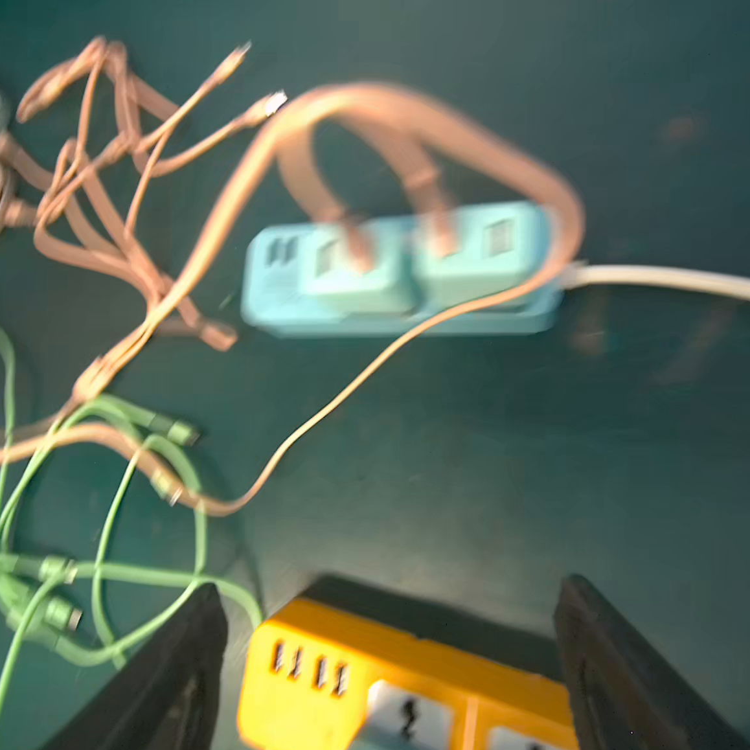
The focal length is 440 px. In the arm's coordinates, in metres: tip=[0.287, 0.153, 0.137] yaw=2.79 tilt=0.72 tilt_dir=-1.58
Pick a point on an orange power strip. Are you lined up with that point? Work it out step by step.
Orange power strip: pixel (325, 657)
Spot straight below the gripper: (455, 532)
Gap right in the image ≈ -0.054 m
Gap up in the image ≈ -0.048 m
Image right, in the arm's axes = (cos(yaw), sin(yaw)) = (cos(2.79), sin(2.79)) = (-0.939, 0.344)
Image up, in the arm's axes = (-sin(yaw), cos(yaw)) = (-0.344, -0.939)
Move = gap right * image right + gap up * image up = -0.054 * (-0.939, 0.344) + (-0.048) * (-0.344, -0.939) = (0.067, 0.026) m
New position = tip + move = (0.287, 0.153) + (0.067, 0.026) = (0.354, 0.179) m
Distance to move = sqrt(0.067^2 + 0.026^2) = 0.072 m
Lined up (within 0.02 m)? 0.072 >= 0.02, so no
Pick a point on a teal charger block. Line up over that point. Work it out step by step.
Teal charger block: pixel (502, 230)
Spot straight below the gripper: (455, 532)
Gap right in the image ≈ 0.030 m
Gap up in the image ≈ 0.107 m
Image right, in the arm's axes = (cos(yaw), sin(yaw)) = (cos(2.79), sin(2.79)) = (-0.939, 0.344)
Image up, in the arm's axes = (-sin(yaw), cos(yaw)) = (-0.344, -0.939)
Move = gap right * image right + gap up * image up = 0.030 * (-0.939, 0.344) + 0.107 * (-0.344, -0.939) = (-0.065, -0.090) m
New position = tip + move = (0.287, 0.153) + (-0.065, -0.090) = (0.222, 0.063) m
Distance to move = sqrt((-0.065)^2 + (-0.090)^2) = 0.111 m
Lined up already (within 0.02 m)? 0.111 >= 0.02, so no
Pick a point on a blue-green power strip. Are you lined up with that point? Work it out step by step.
Blue-green power strip: pixel (295, 311)
Spot straight below the gripper: (455, 532)
Gap right in the image ≈ -0.077 m
Gap up in the image ≈ 0.104 m
Image right, in the arm's axes = (cos(yaw), sin(yaw)) = (cos(2.79), sin(2.79)) = (-0.939, 0.344)
Image up, in the arm's axes = (-sin(yaw), cos(yaw)) = (-0.344, -0.939)
Move = gap right * image right + gap up * image up = -0.077 * (-0.939, 0.344) + 0.104 * (-0.344, -0.939) = (0.037, -0.124) m
New position = tip + move = (0.287, 0.153) + (0.037, -0.124) = (0.324, 0.029) m
Distance to move = sqrt(0.037^2 + (-0.124)^2) = 0.129 m
Lined up (within 0.02 m)? 0.129 >= 0.02, so no
